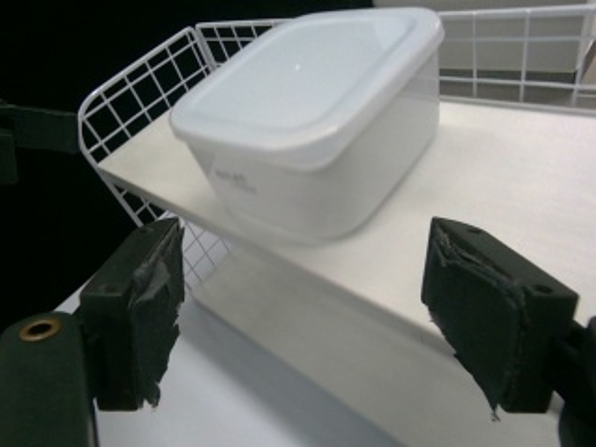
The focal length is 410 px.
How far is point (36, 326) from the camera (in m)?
0.067
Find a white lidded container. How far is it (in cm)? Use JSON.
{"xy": [313, 112], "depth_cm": 17.1}
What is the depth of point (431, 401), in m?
0.309
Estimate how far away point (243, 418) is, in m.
0.364
